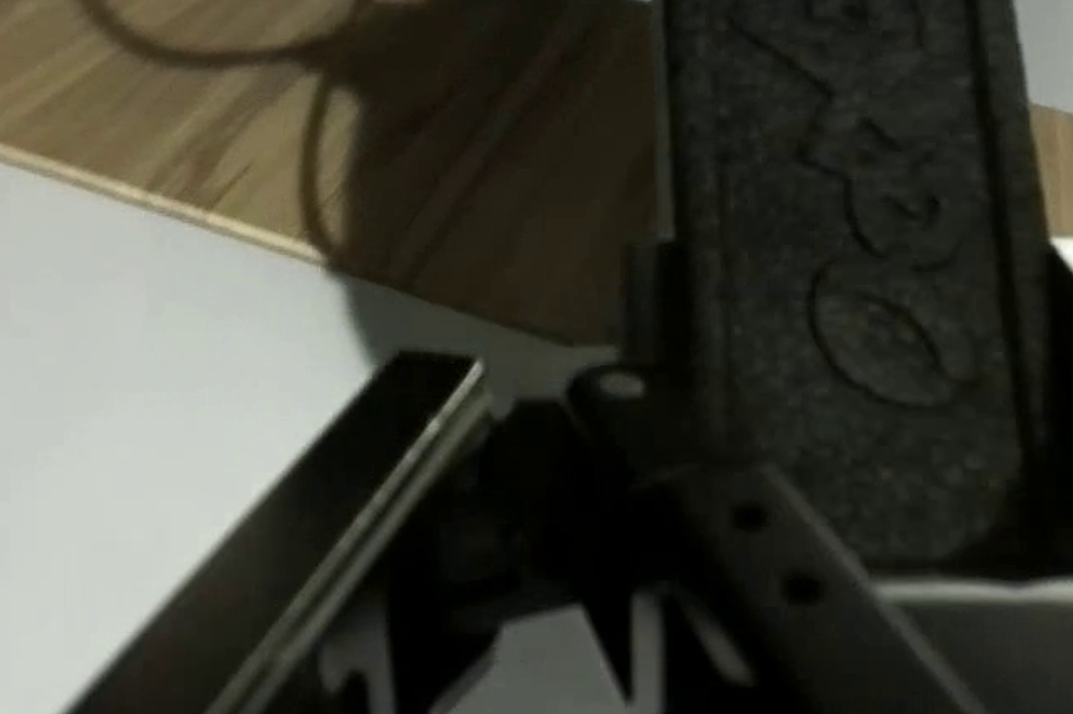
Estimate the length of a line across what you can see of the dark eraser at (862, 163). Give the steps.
True size ≈ 4.7 cm
Endpoints: (664, 190), (1032, 141)
Apparent size = sqrt((1032 - 664)^2 + (190 - 141)^2) = 371 px
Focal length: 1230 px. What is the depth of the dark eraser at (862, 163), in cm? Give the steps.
Depth = focal length * true size / apparent size = 1230 * 4.7 / 371 = 15.6 cm
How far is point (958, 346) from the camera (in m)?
0.15
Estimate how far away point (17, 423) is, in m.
0.42
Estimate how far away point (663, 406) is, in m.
0.12
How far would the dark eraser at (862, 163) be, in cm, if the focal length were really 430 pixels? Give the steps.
Depth = focal length * true size / apparent size = 430 * 4.7 / 371 = 5.4 cm
